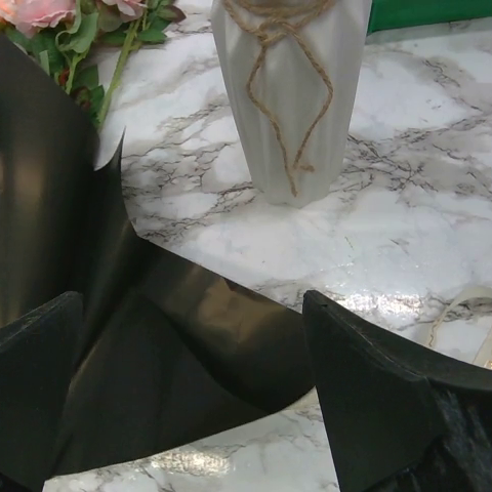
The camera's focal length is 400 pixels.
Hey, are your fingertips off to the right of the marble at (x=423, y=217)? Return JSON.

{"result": false}

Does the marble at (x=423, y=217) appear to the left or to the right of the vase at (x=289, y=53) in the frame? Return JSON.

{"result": "right"}

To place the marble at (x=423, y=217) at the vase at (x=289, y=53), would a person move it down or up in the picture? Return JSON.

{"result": "up"}

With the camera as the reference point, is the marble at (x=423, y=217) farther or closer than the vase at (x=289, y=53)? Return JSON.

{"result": "farther"}

